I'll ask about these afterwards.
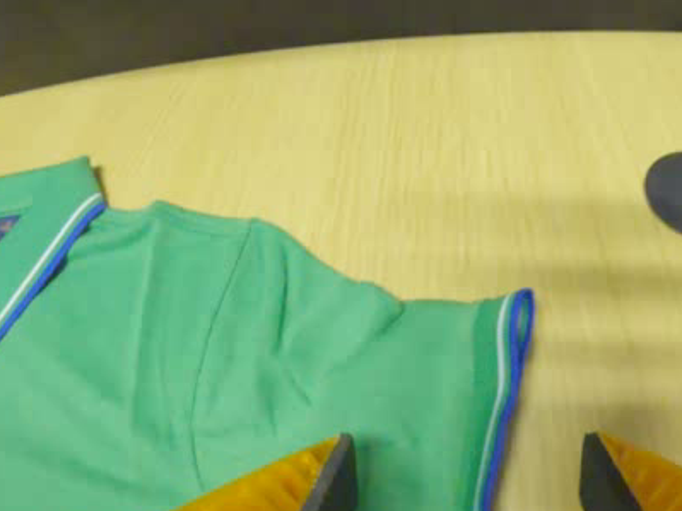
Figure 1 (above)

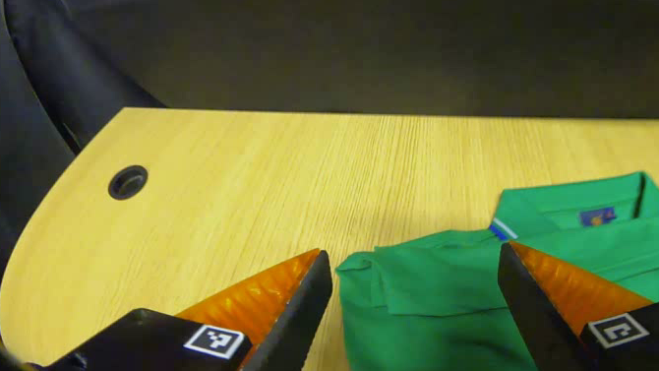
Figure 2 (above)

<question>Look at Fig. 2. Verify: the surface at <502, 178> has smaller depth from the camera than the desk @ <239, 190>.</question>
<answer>yep</answer>
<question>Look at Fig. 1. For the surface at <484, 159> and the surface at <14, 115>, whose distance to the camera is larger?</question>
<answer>surface at <14, 115></answer>
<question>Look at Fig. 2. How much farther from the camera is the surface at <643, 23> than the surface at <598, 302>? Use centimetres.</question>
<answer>2.9</answer>
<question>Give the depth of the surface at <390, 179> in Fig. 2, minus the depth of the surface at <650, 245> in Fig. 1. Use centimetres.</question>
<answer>4.6</answer>
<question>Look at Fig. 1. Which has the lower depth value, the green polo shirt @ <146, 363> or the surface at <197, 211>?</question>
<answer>green polo shirt @ <146, 363></answer>
